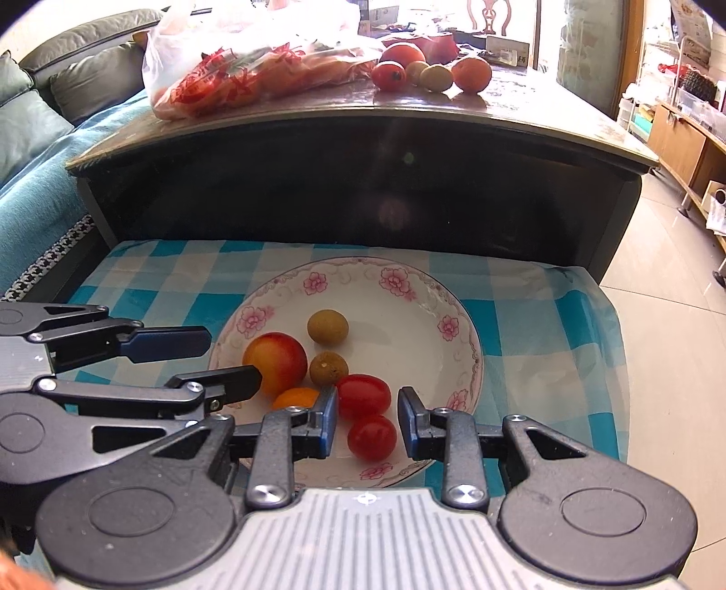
[INFO] depth reading for the dark table near (x=363, y=182) (cm): 25.8
[INFO] the small orange fruit near (x=295, y=397) z-depth (cm): 18.5
[INFO] the dark table near (x=363, y=182) distance from the surface at (x=611, y=182) (cm): 20.4
[INFO] camera-to-floral plate near (x=424, y=333) distance (cm): 23.3
[INFO] larger camera distance the surface at (x=193, y=246) or the plastic bag near (x=254, y=64): surface at (x=193, y=246)
[INFO] depth of the blue checked cloth near (x=545, y=318) (cm): 24.0
[INFO] more distant: the surface at (x=611, y=182) or the surface at (x=459, y=546): surface at (x=611, y=182)
[INFO] distance camera to the surface at (x=380, y=272) (cm): 25.6
